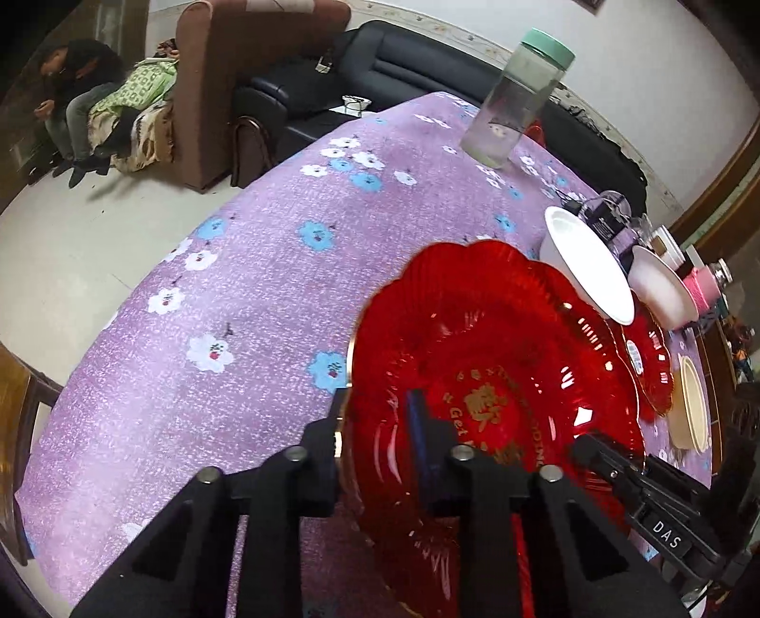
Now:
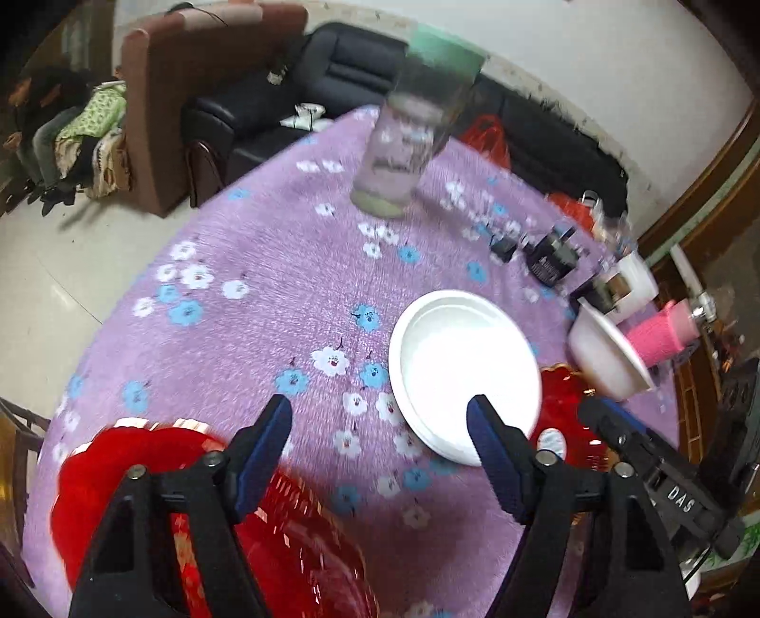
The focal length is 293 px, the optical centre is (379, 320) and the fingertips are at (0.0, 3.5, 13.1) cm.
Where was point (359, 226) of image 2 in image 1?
[477, 166]
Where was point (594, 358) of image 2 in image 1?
[654, 286]
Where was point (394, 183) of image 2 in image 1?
[504, 138]
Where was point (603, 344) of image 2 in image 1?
[660, 274]
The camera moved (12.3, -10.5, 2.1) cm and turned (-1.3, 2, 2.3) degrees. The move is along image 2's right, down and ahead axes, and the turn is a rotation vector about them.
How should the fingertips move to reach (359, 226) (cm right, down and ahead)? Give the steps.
Match in image 1: (477, 166)
Lens distortion: too large to triangulate
Depth ≈ 28.9 cm
Right of the camera ≈ -2.1 cm
Down from the camera ≈ -9.7 cm
From the fingertips = (right, down, depth) - fingertips = (-2.1, -9.7, 28.9) - (0.0, 3.5, 13.1) = (-2.1, -13.2, 15.8) cm
Would closing now pinch that exact spot? no
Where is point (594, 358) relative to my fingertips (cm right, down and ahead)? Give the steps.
Match in image 1: (654, 286)
Lens distortion: too large to triangulate
Depth ≈ 24.2 cm
Right of the camera ≈ 22.4 cm
Down from the camera ≈ 3.9 cm
From the fingertips = (right, down, depth) - fingertips = (22.4, 3.9, 24.2) - (0.0, 3.5, 13.1) = (22.4, 0.4, 11.1) cm
Would closing now pinch that exact spot? no
